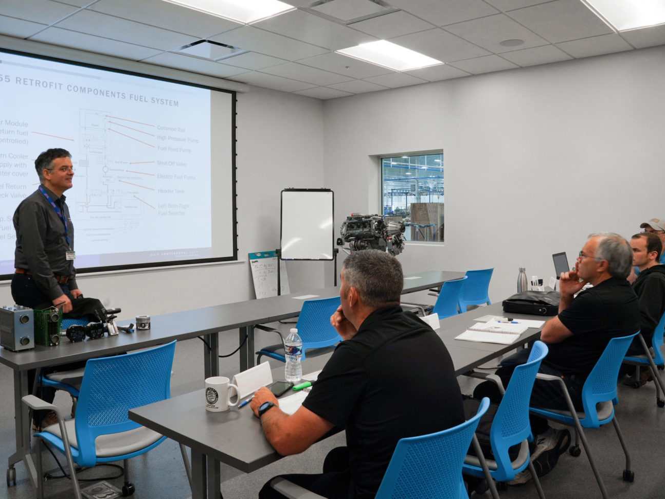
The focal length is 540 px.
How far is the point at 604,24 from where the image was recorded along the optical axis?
4867 millimetres

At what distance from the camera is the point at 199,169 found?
6480 mm

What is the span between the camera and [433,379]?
1.50m

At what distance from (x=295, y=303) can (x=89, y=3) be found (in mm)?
2841

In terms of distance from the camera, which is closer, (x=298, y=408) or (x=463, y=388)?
(x=298, y=408)

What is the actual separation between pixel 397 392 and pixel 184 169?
5406mm

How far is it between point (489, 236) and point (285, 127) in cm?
316

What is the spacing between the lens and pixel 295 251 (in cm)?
722

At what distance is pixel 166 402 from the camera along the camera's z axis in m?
1.92

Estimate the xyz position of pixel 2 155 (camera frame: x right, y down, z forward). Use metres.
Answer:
(-3.03, -0.86, 4.82)

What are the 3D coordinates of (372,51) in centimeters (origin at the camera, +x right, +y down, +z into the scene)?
(44, -221, 597)

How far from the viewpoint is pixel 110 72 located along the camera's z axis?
18.4 feet

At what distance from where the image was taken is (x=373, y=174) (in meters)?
7.82

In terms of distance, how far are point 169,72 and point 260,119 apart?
1.44 metres

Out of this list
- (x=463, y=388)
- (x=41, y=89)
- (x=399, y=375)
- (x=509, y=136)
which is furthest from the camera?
(x=509, y=136)

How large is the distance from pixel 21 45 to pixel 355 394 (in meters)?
5.08

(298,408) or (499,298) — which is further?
(499,298)

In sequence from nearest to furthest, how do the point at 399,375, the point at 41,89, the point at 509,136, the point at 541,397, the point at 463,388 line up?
the point at 399,375 < the point at 541,397 < the point at 463,388 < the point at 41,89 < the point at 509,136

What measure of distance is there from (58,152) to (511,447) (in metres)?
2.99

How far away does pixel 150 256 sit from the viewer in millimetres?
6040

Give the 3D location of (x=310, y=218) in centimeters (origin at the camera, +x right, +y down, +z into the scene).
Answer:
(-30, -42, 726)

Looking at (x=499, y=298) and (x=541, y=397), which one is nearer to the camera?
(x=541, y=397)

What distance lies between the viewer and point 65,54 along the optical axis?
5206 mm
